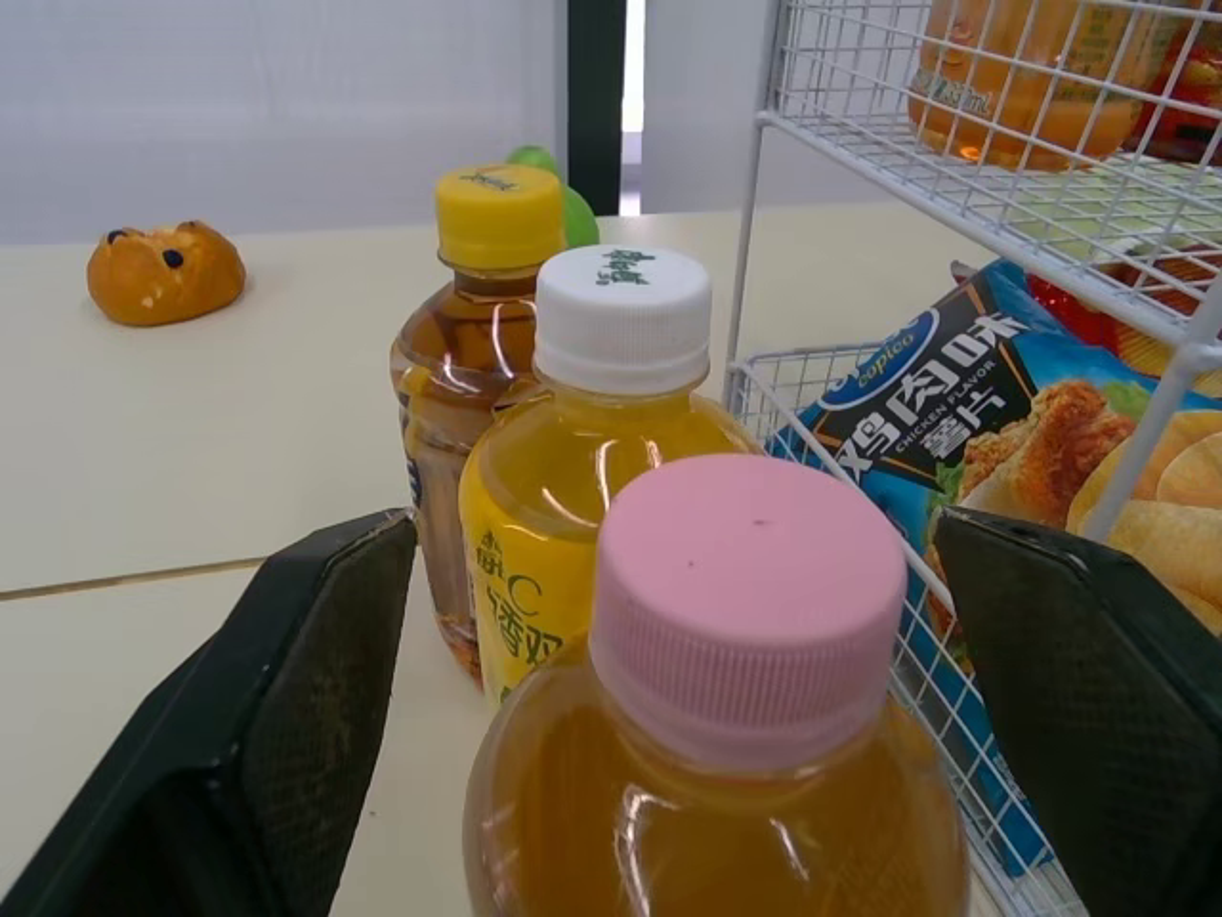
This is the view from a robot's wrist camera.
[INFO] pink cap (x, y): x=747, y=583
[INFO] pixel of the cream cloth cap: not in this picture
